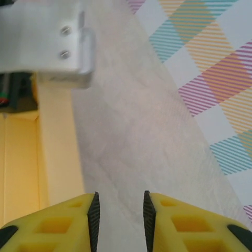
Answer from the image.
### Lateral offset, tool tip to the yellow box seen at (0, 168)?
0.139 m to the left

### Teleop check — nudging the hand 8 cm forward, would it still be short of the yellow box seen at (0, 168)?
Yes

